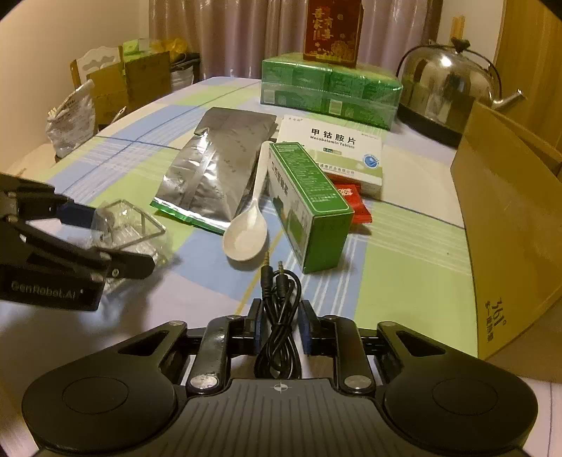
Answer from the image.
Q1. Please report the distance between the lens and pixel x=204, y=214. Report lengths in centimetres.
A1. Its depth is about 22 centimetres.

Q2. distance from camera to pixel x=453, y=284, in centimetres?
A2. Pixel x=453, y=284 sits about 19 centimetres away.

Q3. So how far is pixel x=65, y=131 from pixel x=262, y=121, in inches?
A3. About 42 inches apart.

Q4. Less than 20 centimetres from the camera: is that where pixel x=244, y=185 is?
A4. no

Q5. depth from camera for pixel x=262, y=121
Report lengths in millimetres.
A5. It's roughly 292 millimetres from the lens.

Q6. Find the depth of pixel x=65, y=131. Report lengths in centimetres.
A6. Around 78 centimetres.

